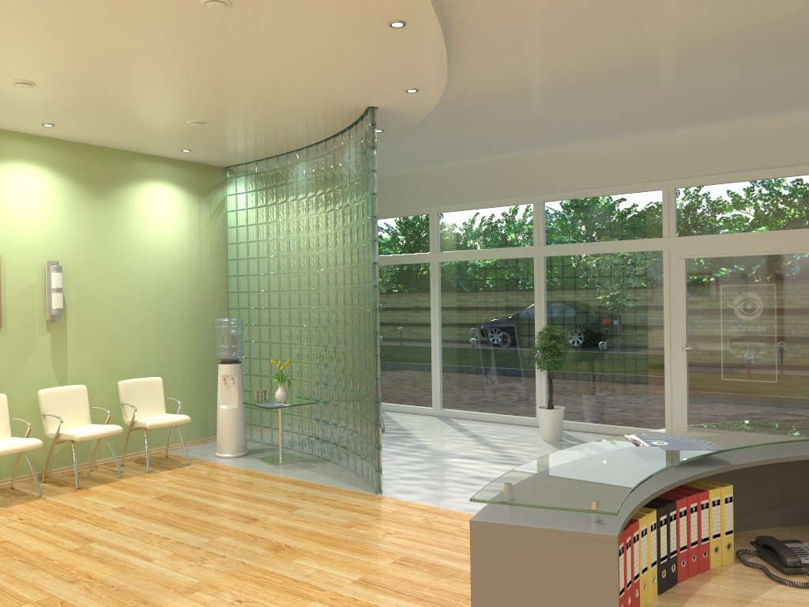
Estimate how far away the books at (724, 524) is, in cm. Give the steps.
Endpoints: (703, 479), (732, 563)
True size ≈ 33.4 cm
Size in the image = √((732 − 703)² + (563 − 479)²) = 89 px
Focal length ≈ 700 px
Distance = focal length × true size ÷ size in the image = 700 × 33.4 ÷ 89 = 262.7 cm
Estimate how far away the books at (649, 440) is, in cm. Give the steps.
Endpoints: (623, 435), (669, 444)
True size ≈ 18.2 cm
Size in the image = √((669 − 623)² + (444 − 435)²) = 47 px
Distance = focal length × true size ÷ size in the image = 700 × 18.2 ÷ 47 = 271.1 cm
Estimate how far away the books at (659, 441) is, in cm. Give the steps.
Endpoints: (638, 438), (681, 442)
True size ≈ 16.3 cm
Size in the image = √((681 − 638)² + (442 − 438)²) = 43 px
Distance = focal length × true size ÷ size in the image = 700 × 16.3 ÷ 43 = 265.3 cm
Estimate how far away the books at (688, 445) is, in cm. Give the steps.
Endpoints: (658, 446), (720, 446)
True size ≈ 22.7 cm
Size in the image = 720 − 658 = 62 px
Distance = focal length × true size ÷ size in the image = 700 × 22.7 ÷ 62 = 256.3 cm
